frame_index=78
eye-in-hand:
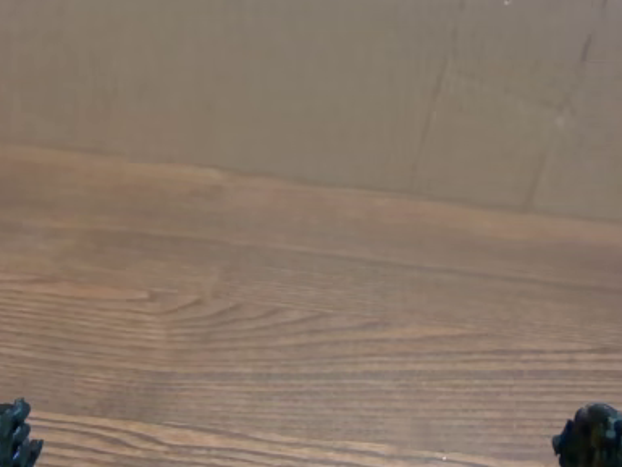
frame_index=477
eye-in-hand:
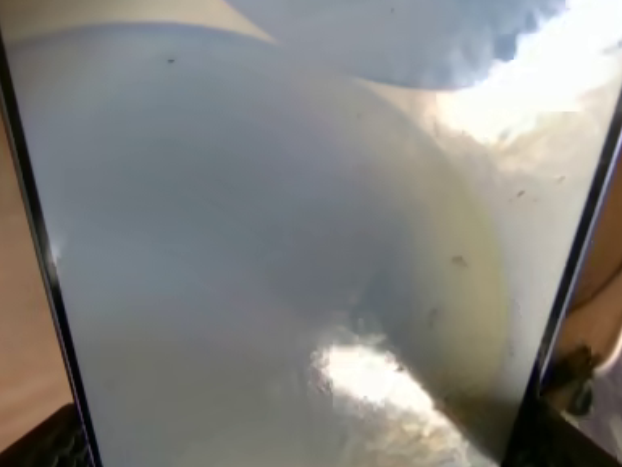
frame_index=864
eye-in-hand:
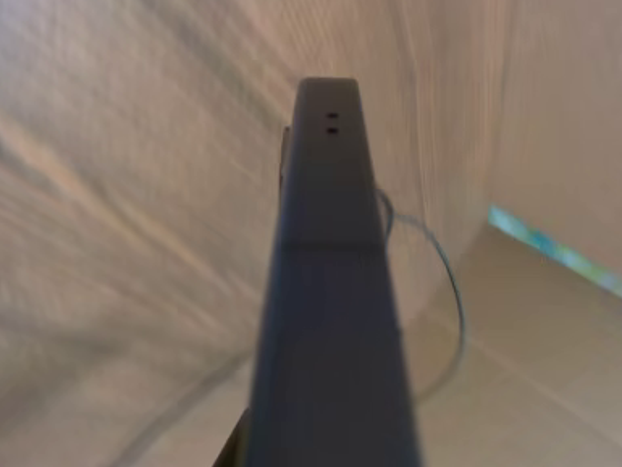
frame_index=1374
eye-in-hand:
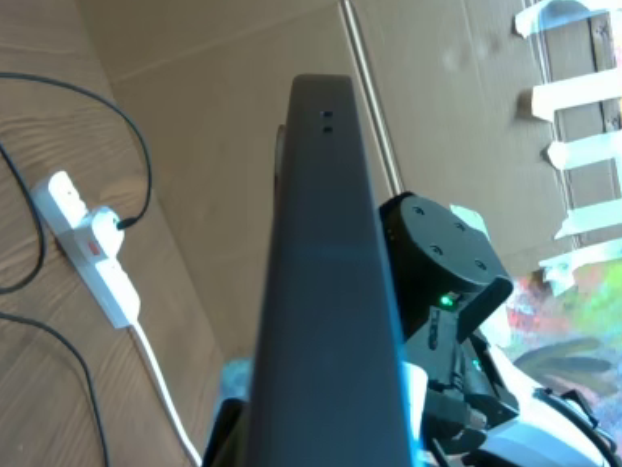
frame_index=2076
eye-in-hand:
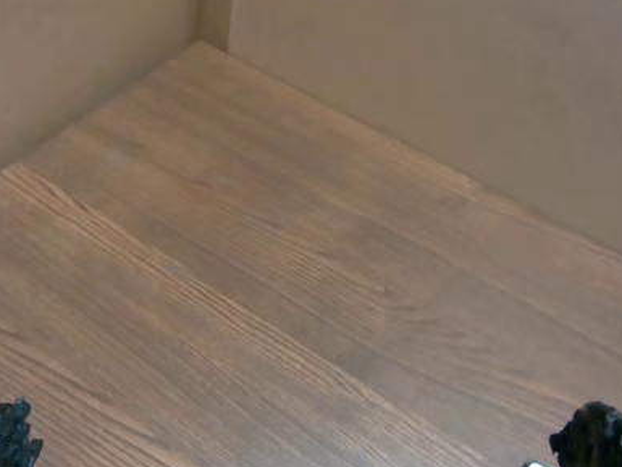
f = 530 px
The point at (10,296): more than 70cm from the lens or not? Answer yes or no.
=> No
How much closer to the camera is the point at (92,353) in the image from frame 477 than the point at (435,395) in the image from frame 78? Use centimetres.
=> 27.2
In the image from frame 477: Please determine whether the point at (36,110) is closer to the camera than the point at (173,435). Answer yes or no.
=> Yes
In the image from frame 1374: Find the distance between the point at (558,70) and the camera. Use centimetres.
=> 95.0
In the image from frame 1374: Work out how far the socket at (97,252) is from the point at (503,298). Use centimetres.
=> 45.9
